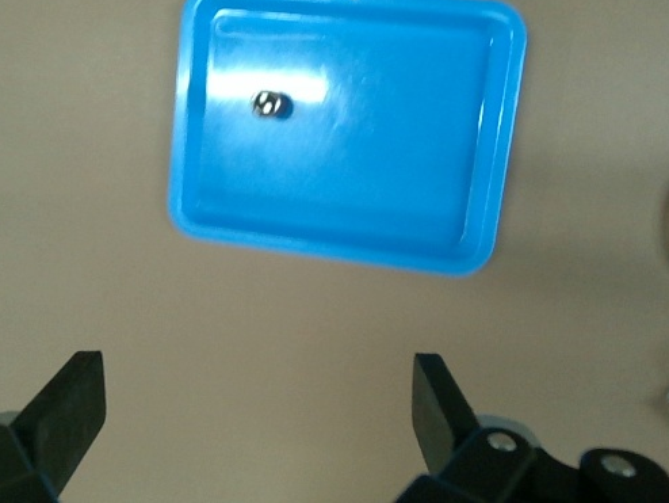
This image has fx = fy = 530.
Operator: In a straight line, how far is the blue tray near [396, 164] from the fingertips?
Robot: roughly 404 millimetres
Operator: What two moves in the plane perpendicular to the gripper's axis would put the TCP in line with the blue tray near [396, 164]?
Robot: 118 millimetres to the right / 48 millimetres up
